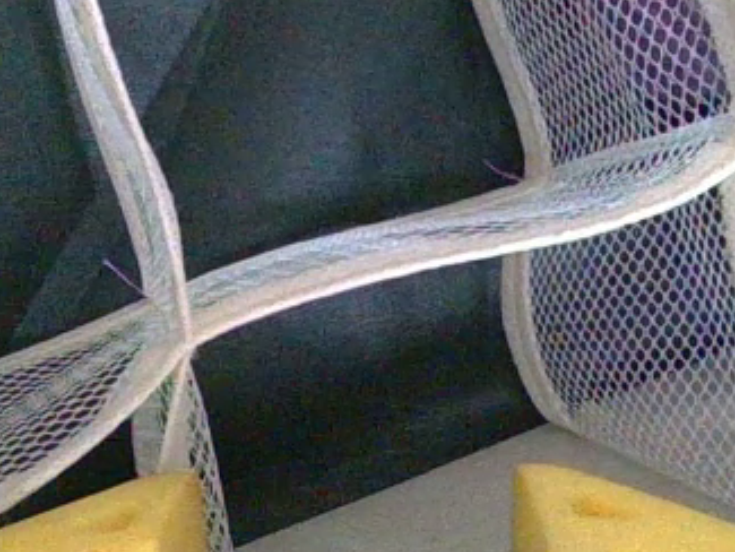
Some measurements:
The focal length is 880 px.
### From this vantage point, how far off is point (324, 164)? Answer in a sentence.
In this image, the depth of point (324, 164) is roughly 173 millimetres.

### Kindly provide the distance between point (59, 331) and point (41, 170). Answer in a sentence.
Point (41, 170) lies at a distance from point (59, 331) of about 29 millimetres.

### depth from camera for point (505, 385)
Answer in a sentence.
From the look of it, point (505, 385) is 179 millimetres from the camera.

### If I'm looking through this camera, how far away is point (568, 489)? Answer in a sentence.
Point (568, 489) lies at roughly 85 millimetres from the camera.

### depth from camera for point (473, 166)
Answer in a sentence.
From the look of it, point (473, 166) is 177 millimetres from the camera.

